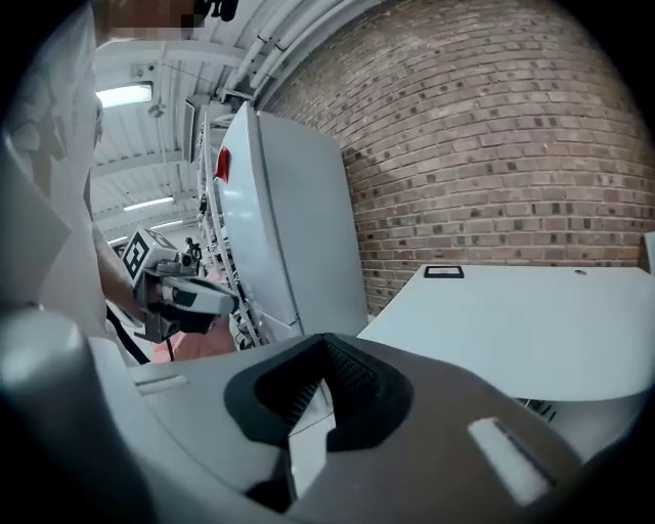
Query: The spot at pixel (337, 136) closer than 100 cm to the lens?
a: Yes
b: No
Result: a
Query: depth check: the spot at pixel (441, 271) vs the spot at pixel (308, 156), which is farther
a: the spot at pixel (308, 156)
b: the spot at pixel (441, 271)
Result: a
Query: Give me the range from the camera to the spot at pixel (423, 212).
a: 33 cm
b: 84 cm
c: 53 cm
d: 134 cm
Result: c
Query: Work out how far the spot at pixel (461, 203) is from the camera's viewpoint.
a: 42 cm
b: 83 cm
Result: a
Query: What's the camera's distance to the spot at pixel (404, 163)?
a: 12 cm
b: 6 cm
c: 51 cm
d: 25 cm
Result: c
Query: I'm wondering how far the spot at pixel (308, 156) is from the spot at pixel (404, 163).
a: 176 cm
b: 41 cm
c: 108 cm
d: 67 cm
Result: b
Query: distance the spot at pixel (441, 271) and the spot at pixel (337, 136)
a: 79 cm
b: 161 cm
Result: a
Query: Estimate the distance from the camera to the spot at pixel (404, 234).
a: 155 cm
b: 61 cm
c: 97 cm
d: 39 cm
Result: b
